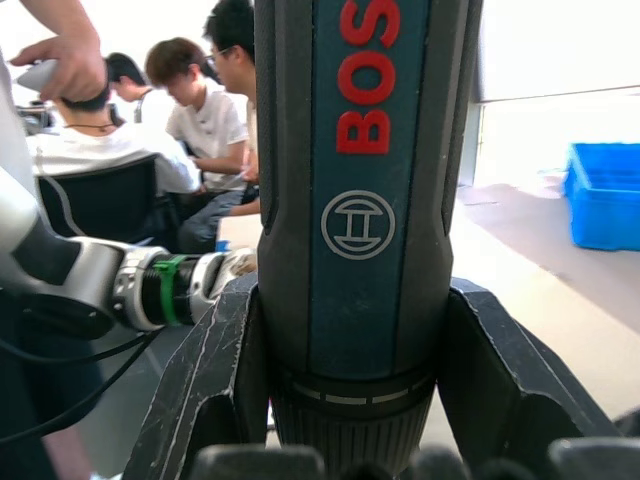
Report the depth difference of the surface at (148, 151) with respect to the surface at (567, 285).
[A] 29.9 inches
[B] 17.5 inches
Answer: A
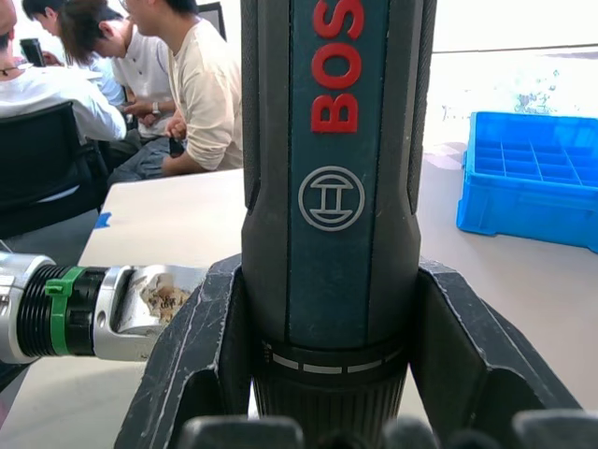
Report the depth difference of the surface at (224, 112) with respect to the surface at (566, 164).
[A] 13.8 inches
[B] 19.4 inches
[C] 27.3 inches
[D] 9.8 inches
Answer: B
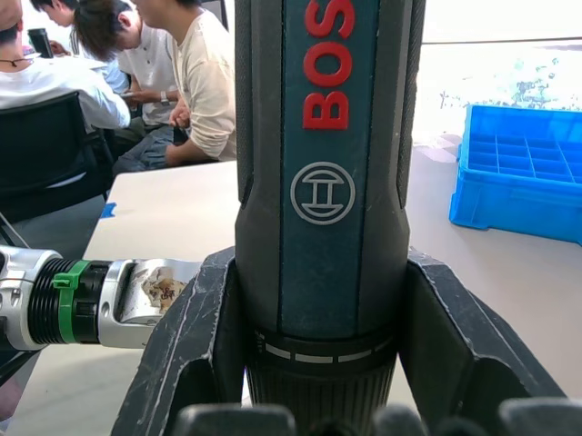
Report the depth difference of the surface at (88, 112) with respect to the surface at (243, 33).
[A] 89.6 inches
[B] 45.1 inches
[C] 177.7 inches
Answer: B
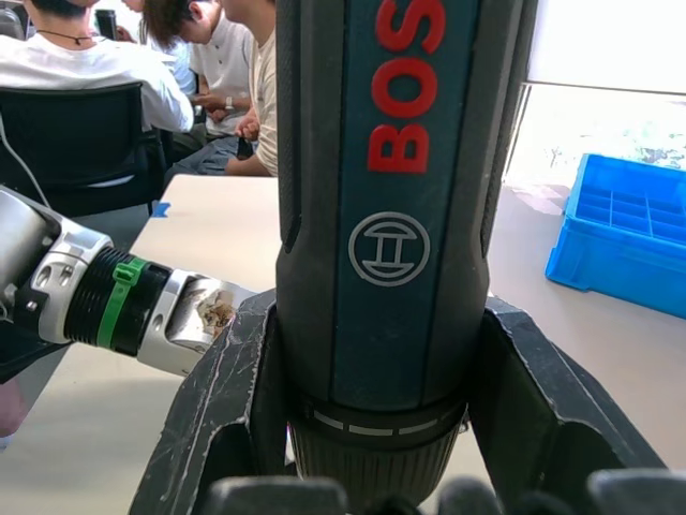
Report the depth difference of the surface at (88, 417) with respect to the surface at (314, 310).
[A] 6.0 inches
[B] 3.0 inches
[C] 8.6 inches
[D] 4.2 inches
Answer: C
